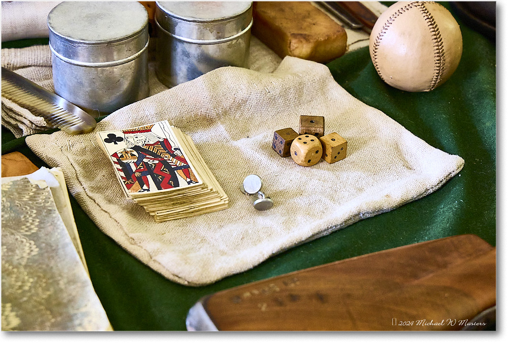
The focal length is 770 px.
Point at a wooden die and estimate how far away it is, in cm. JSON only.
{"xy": [306, 150], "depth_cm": 55.2}
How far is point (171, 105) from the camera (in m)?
0.585
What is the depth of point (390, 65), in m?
0.620
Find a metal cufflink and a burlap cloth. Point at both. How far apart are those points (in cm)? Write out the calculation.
Metal cufflink: pixel (255, 189), depth ≈ 53.7 cm
Burlap cloth: pixel (246, 151), depth ≈ 57.8 cm
Offset in the image plane ≈ 2.9 cm
Depth offset = 57.8 − 53.7 = 4.1 cm
Straight-line distance = √(offset in the image plane² + depth offset²) = √(2.9² + 4.1²) = 5.0 cm
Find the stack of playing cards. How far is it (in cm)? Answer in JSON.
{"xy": [162, 171], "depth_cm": 52.7}
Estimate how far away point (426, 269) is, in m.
0.465
